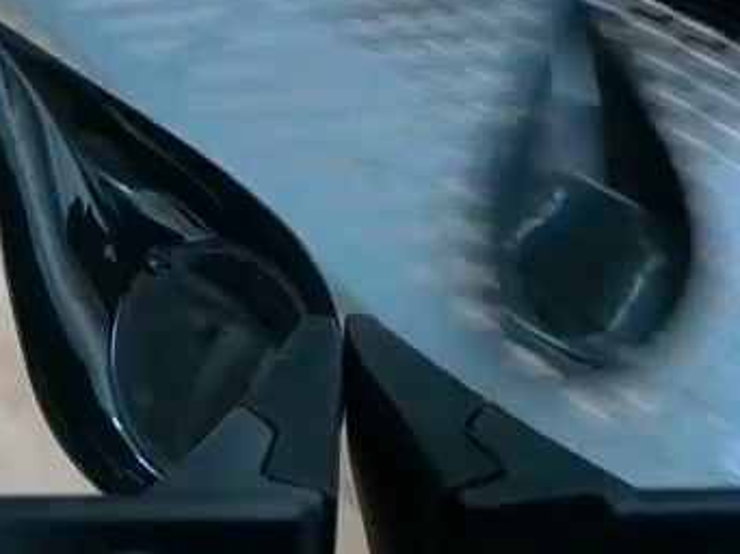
**Question:** Judging by the image, how wide do you think the black teardrop plate at (591, 215) is? (in cm) A rough figure will do. Just the number.
**Answer:** 4

